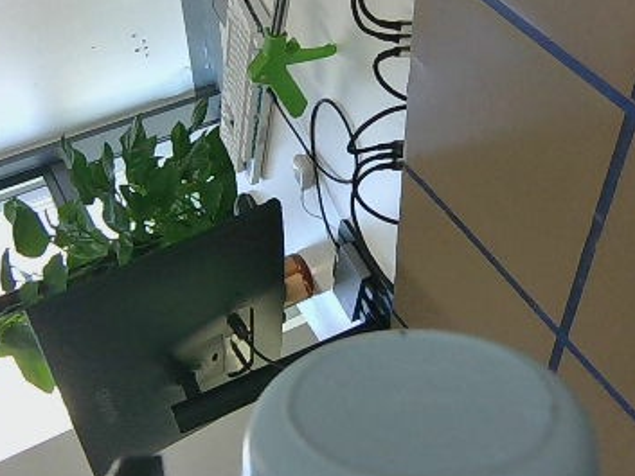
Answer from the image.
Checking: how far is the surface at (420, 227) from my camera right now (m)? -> 0.848 m
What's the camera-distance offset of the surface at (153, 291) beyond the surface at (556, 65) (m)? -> 0.453 m
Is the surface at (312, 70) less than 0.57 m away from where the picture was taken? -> no
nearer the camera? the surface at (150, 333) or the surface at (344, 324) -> the surface at (150, 333)
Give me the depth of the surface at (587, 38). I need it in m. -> 0.517 m
